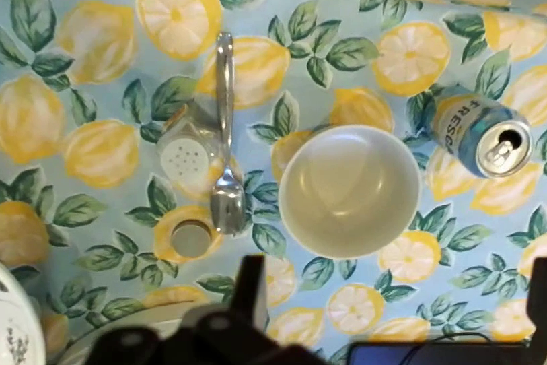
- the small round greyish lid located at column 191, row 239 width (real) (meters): 0.05
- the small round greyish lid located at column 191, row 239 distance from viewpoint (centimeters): 55
